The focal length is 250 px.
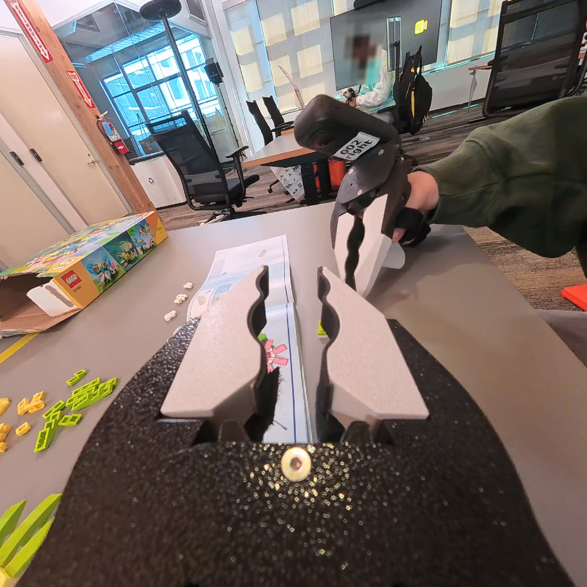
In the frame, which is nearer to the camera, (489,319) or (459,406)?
(459,406)

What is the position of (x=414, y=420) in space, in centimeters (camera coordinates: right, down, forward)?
(3.0, 3.2, 6.2)

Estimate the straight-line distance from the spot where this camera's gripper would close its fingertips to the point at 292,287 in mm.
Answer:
146

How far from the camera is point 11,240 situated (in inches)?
116.63

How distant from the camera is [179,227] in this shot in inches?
122.90

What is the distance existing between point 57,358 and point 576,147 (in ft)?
1.884

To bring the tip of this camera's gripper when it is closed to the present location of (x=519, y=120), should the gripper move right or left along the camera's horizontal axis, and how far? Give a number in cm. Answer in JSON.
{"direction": "right", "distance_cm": 22.0}

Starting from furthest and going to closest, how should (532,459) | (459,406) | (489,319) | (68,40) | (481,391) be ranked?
1. (68,40)
2. (489,319)
3. (481,391)
4. (532,459)
5. (459,406)

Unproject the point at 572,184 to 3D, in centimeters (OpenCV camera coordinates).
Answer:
(25.7, -10.0, 22.7)

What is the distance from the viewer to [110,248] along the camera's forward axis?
429 mm

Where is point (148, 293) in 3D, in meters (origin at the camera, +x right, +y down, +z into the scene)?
(-0.220, -0.001, 0.372)

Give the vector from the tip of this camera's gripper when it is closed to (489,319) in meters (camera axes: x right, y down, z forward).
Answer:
(0.157, 0.036, 0.046)

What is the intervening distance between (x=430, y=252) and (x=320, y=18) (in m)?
7.280

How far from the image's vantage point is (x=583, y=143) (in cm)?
21.6

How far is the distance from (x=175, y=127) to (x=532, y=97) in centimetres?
259.4

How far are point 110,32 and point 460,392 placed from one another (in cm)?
613.8

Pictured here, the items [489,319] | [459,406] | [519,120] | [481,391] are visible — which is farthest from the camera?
[519,120]

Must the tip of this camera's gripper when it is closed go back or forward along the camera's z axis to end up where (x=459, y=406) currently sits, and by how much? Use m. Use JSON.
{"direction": "back", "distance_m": 0.088}

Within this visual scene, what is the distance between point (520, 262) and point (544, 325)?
1410mm

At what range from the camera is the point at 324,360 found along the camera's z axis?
0.257 feet

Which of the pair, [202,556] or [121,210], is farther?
[121,210]

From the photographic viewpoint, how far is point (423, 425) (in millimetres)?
61

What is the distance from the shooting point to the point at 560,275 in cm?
110.1

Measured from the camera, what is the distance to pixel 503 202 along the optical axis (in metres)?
0.249

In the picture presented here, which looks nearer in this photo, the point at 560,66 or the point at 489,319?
the point at 489,319

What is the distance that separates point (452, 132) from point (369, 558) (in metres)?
5.084

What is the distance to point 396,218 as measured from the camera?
0.749 feet
